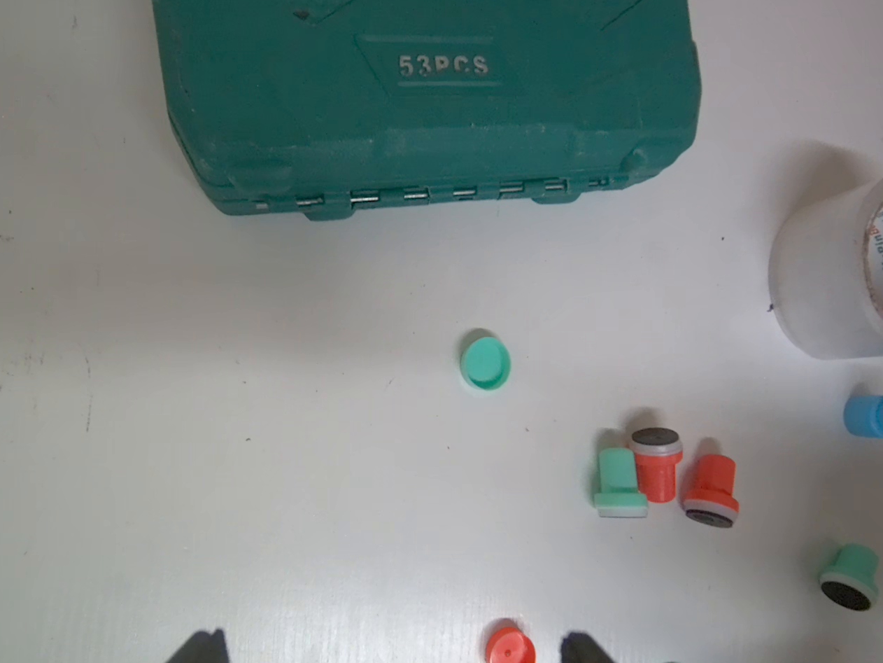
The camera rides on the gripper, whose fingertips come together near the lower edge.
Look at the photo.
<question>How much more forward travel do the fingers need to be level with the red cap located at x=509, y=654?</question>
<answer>I'd say 104 millimeters.</answer>
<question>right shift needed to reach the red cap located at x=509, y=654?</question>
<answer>Yes.</answer>
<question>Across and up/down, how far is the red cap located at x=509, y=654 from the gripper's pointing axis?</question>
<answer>Move the gripper 63 millimeters to the right and 145 millimeters down.</answer>
